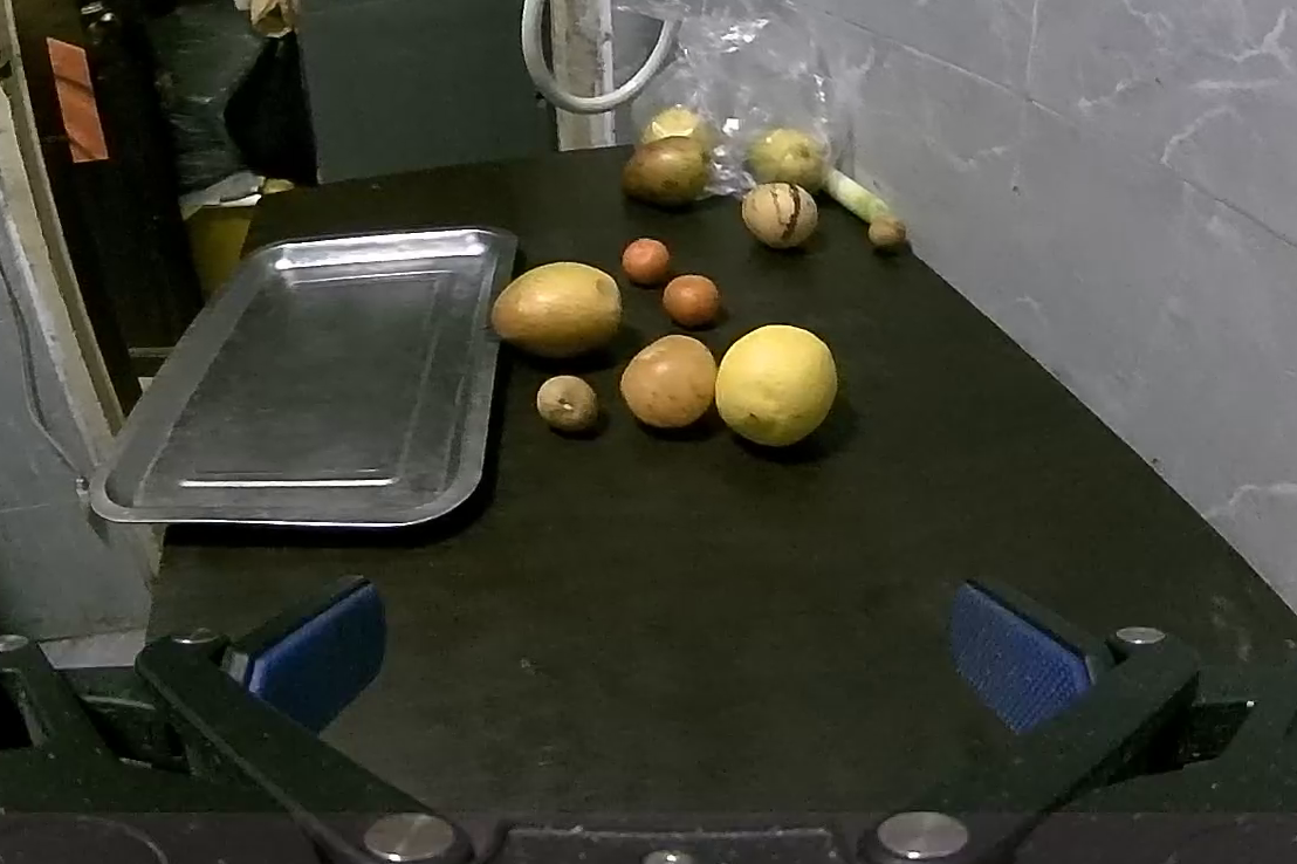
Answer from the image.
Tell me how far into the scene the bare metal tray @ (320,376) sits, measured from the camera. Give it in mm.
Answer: 480
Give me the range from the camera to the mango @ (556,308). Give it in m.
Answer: 0.460
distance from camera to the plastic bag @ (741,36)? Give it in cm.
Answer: 64.0
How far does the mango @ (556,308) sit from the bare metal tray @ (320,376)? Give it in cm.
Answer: 14.8
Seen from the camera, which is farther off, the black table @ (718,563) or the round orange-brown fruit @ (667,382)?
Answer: round orange-brown fruit
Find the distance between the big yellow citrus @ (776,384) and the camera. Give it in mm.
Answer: 396
